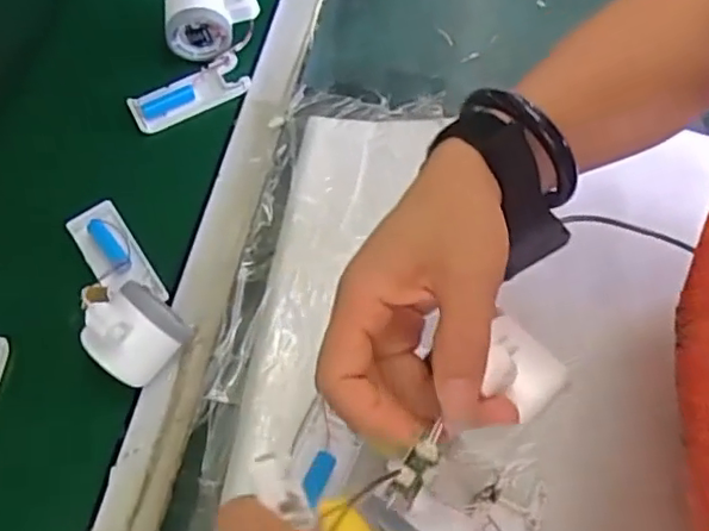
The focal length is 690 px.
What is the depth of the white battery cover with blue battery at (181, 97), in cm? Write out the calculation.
Opposite edges: (138, 129), (249, 77)
True size ≈ 11.0 cm
Size in the image = √((249 − 138)² + (129 − 77)²) = 123 px
Depth = focal length × true size / size in the image = 690 × 11.0 / 123 = 61.7 cm
